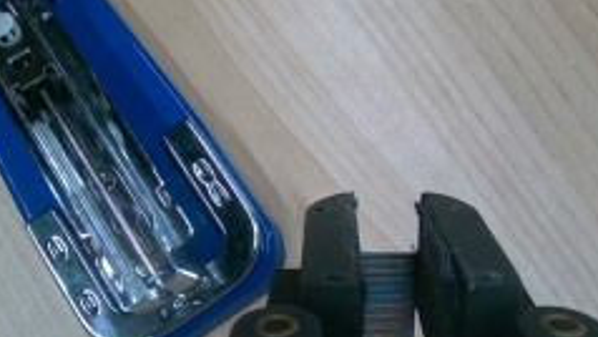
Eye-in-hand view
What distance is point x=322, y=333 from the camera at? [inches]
3.0 inches
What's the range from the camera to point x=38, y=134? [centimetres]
14.8 centimetres
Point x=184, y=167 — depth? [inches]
5.9 inches
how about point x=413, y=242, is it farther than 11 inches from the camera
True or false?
false
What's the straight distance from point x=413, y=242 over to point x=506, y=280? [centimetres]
8.5 centimetres
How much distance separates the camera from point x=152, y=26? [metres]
0.183 metres
